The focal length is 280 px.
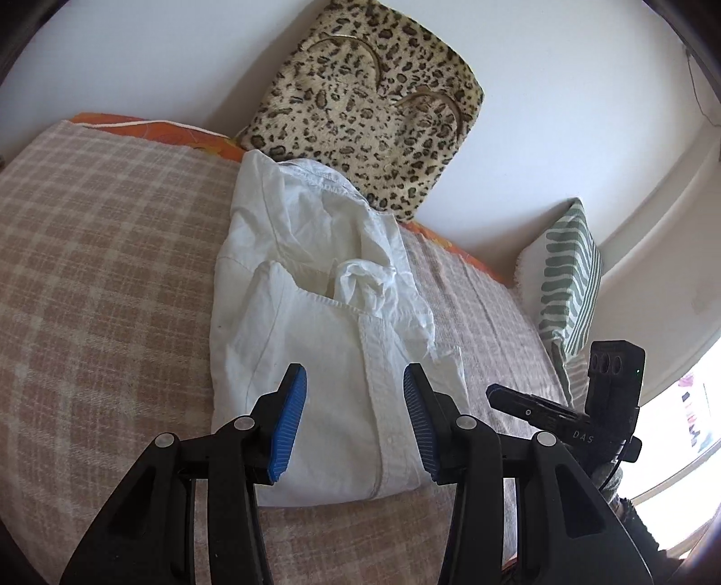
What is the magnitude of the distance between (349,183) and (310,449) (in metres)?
0.403

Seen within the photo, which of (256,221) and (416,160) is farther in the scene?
(416,160)

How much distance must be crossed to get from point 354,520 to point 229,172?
0.403 meters

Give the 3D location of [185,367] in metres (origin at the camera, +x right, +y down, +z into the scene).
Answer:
(-0.117, 0.046, 0.160)

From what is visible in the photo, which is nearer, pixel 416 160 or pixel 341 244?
pixel 341 244

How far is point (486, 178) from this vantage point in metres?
0.586

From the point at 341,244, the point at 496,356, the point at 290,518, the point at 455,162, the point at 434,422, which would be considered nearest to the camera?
the point at 434,422

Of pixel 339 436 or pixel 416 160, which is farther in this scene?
pixel 416 160

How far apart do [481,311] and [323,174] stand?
378 mm

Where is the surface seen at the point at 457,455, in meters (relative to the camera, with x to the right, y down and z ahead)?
(0.029, 0.045, 0.068)

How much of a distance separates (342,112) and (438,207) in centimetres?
35.4

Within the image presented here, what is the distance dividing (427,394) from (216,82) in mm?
533

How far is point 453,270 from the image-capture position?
0.525 metres

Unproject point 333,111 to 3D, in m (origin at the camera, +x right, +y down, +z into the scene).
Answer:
(-0.037, -0.306, 0.375)

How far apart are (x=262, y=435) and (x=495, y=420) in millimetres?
373

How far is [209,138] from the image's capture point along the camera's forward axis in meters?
0.335

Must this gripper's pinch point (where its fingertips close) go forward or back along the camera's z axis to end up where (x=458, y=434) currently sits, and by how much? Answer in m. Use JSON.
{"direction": "back", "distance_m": 0.058}

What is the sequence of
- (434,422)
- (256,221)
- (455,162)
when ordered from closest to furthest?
1. (434,422)
2. (256,221)
3. (455,162)

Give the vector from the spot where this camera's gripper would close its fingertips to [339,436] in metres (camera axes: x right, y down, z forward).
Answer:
(-0.011, 0.055, 0.036)

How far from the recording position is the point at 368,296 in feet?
0.864

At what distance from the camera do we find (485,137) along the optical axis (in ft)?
1.630

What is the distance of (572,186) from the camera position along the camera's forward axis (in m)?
0.613

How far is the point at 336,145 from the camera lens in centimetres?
41.1

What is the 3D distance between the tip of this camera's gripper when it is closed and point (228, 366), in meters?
0.075

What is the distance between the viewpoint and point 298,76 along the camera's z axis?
0.323 metres

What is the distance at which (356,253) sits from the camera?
33.5cm

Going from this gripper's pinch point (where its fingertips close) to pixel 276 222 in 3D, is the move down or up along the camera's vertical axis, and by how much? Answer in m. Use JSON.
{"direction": "up", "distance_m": 0.110}
